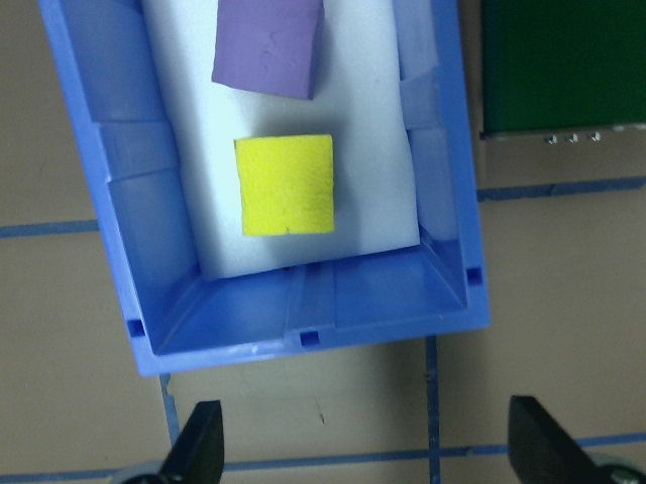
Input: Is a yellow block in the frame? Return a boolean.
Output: True
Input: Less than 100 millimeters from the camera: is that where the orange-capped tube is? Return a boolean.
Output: I can't find the orange-capped tube in this picture.
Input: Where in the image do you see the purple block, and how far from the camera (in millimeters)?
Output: [267, 45], 300 millimeters
